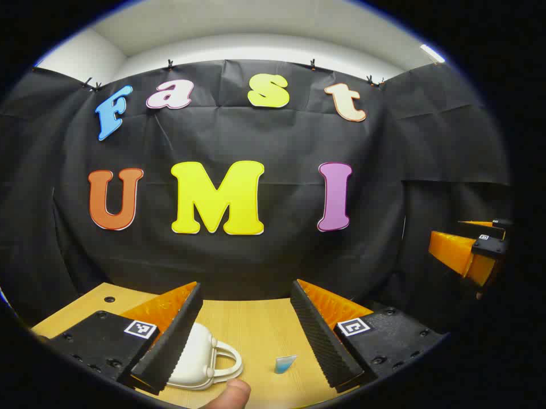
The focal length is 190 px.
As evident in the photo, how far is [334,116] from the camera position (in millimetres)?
683

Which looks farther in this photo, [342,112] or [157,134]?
[342,112]

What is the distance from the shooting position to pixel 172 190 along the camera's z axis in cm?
56.0

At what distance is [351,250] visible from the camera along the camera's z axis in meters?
0.674

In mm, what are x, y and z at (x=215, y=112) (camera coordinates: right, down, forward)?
(-212, -415, 596)

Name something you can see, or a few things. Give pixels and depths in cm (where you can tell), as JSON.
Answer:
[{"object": "small white suitcase", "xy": [199, 358]}, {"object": "wooden table", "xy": [256, 329], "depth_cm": 42.7}]

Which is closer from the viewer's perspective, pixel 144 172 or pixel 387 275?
pixel 144 172

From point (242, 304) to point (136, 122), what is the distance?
955 millimetres

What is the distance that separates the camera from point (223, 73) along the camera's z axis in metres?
0.598

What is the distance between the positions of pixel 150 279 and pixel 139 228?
0.244 m

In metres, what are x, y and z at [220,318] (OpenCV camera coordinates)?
(-0.158, 0.433, 0.466)

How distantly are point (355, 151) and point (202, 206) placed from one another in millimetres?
660

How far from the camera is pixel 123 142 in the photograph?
51.4cm

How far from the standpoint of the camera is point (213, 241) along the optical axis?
587 mm

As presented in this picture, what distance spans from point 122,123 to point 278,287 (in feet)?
3.445

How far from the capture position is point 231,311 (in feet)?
1.707

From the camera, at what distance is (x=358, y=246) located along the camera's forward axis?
0.680 m
